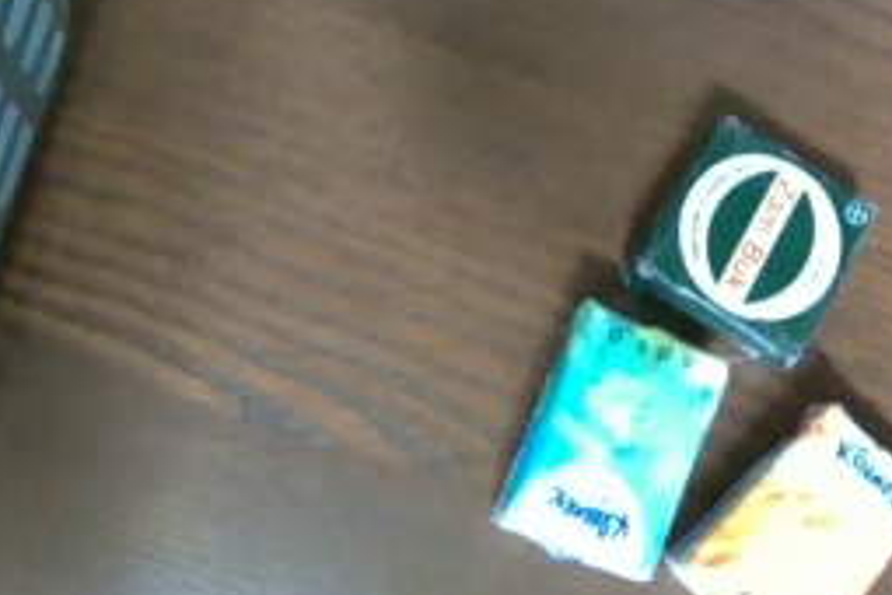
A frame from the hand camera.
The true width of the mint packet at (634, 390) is 50 mm.
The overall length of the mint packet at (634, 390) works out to 76 mm.
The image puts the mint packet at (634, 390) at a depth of 355 mm.
